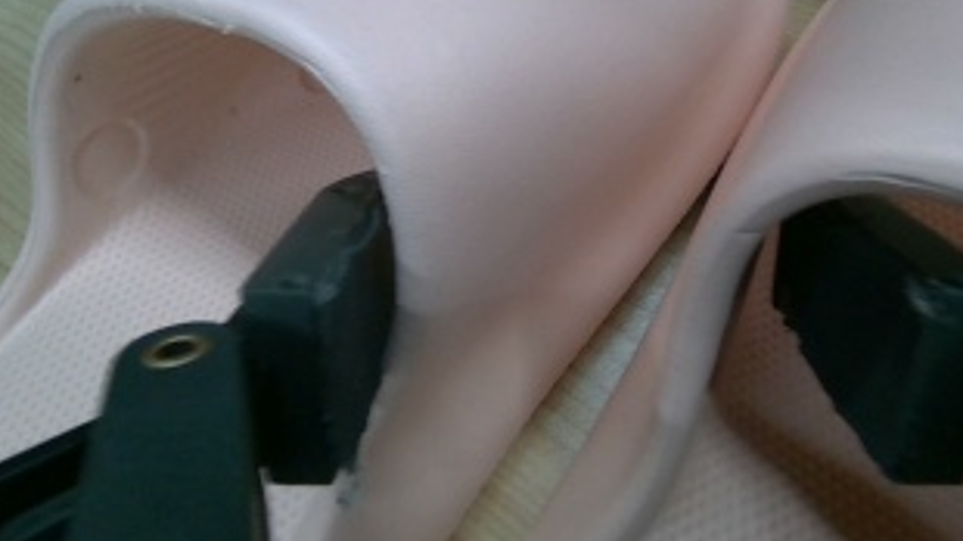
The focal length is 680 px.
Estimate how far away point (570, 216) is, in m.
0.095
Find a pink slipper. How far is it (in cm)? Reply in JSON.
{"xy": [495, 32], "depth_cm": 8.1}
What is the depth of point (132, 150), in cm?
12.6
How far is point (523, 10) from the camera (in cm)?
8.6
